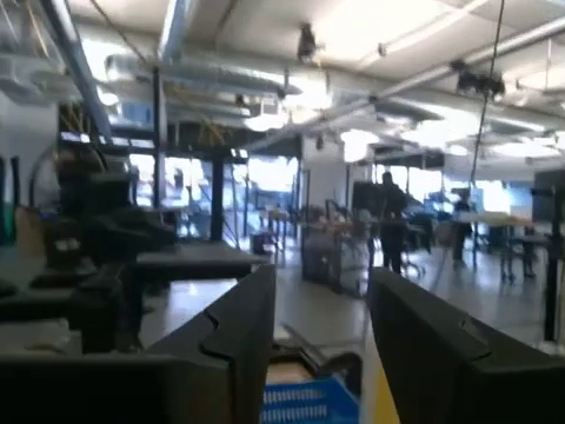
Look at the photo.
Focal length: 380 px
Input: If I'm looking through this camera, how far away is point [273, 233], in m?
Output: 4.763 meters
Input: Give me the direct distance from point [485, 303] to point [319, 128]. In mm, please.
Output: 2721 millimeters
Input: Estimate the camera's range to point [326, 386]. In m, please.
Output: 0.577 meters
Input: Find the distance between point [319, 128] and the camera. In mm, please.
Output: 4828 millimeters
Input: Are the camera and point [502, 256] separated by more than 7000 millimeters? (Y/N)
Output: N
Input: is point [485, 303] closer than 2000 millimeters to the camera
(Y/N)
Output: N
